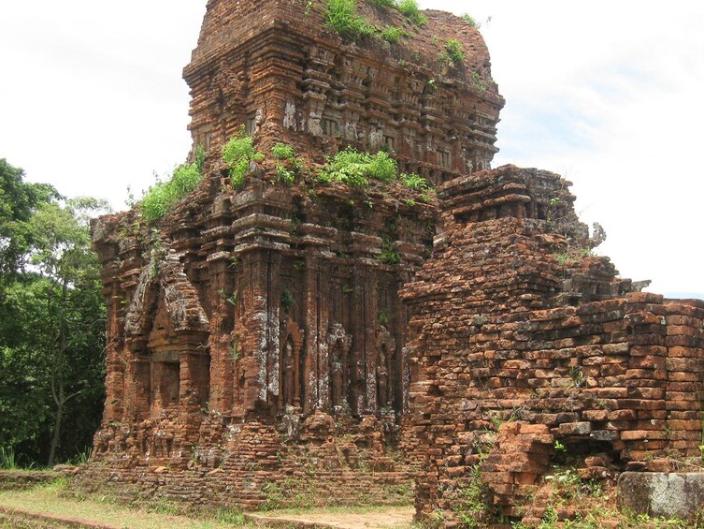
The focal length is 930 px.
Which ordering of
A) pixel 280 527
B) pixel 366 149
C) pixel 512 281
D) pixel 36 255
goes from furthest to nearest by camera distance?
pixel 36 255 → pixel 366 149 → pixel 280 527 → pixel 512 281

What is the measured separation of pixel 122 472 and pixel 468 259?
9681mm

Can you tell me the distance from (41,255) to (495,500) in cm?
2252

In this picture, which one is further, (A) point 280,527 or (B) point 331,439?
(B) point 331,439

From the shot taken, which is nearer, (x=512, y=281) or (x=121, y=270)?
(x=512, y=281)

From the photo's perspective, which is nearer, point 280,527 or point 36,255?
point 280,527

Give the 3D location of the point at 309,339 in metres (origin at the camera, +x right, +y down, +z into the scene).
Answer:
(-0.74, 1.31, 16.33)

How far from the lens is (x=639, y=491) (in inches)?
273

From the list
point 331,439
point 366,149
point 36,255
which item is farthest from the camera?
point 36,255

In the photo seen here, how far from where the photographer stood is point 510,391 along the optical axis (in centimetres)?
878

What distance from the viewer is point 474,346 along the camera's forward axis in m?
9.44

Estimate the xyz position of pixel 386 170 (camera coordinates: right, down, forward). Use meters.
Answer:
(0.68, -1.85, 18.35)

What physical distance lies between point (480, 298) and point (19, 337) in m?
20.1

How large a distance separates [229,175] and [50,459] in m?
13.9

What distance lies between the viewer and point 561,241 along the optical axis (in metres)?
10.7

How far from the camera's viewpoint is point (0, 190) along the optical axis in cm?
2728

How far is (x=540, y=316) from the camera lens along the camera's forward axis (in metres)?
8.59

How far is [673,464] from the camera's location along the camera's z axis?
7.20 meters

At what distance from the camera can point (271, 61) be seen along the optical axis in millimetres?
18177

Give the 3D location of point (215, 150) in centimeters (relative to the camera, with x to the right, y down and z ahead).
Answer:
(-277, -232, 1895)

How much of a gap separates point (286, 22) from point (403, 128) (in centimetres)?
350

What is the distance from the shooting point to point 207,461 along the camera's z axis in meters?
15.7

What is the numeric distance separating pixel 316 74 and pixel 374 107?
1.71 m
